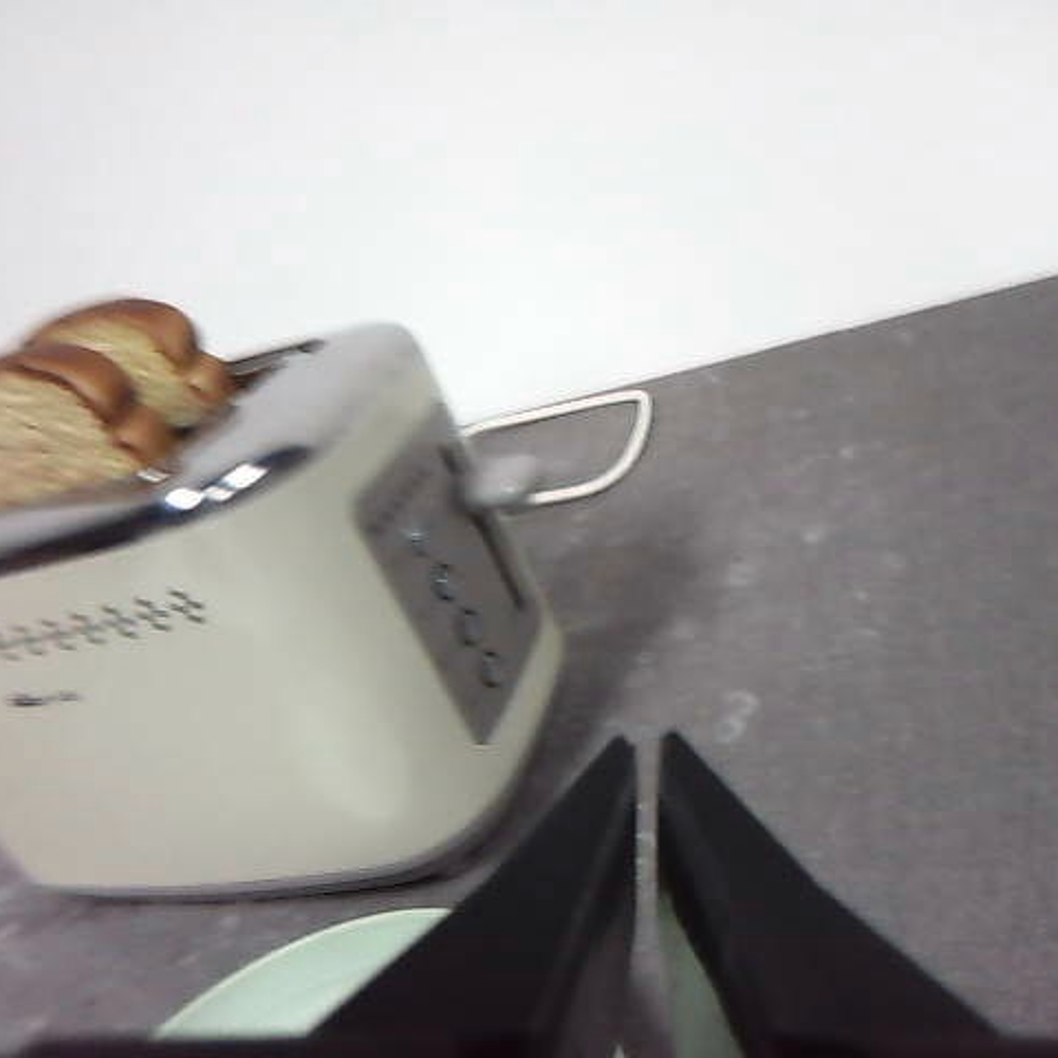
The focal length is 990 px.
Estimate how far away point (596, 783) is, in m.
0.11
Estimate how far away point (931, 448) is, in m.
0.54
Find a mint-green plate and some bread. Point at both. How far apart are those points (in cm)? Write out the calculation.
Mint-green plate: pixel (294, 986), depth: about 33.8 cm
Bread: pixel (47, 419), depth: about 33.6 cm
Gap across the image: about 20.8 cm
Depth gap = 33.8 - 33.6 = 0.2 cm
Straight-line distance = sqrt(gap across the image^2 + depth gap^2) = sqrt(20.8^2 + 0.2^2) = 20.8 cm
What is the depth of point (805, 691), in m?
0.41
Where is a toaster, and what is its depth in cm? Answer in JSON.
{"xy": [254, 671], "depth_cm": 32.4}
